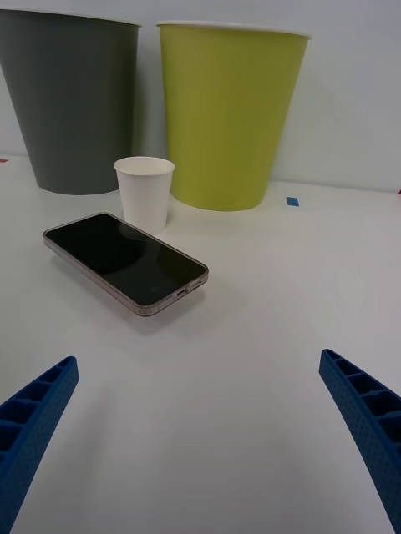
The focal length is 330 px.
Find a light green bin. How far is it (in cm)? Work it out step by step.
Pixel: (225, 118)
Edge pixels: (218, 210), (233, 27)
Size in the image = √((233 - 218)² + (210 - 27)²) = 184 px
Physical size ≈ 22.6 cm
Depth = focal length · physical size / size in the image = 330 · 22.6 / 184 = 40.5 cm
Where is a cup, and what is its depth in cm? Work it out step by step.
Pixel: (144, 192)
Edge pixels: (119, 191), (170, 198)
Size in the image = √((170 - 119)² + (198 - 191)²) = 51 px
Physical size ≈ 6.1 cm
Depth = focal length · physical size / size in the image = 330 · 6.1 / 51 = 39.5 cm
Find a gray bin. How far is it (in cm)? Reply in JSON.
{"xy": [76, 109], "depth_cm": 43.9}
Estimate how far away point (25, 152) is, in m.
0.652
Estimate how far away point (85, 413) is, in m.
0.210
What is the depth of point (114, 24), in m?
0.401
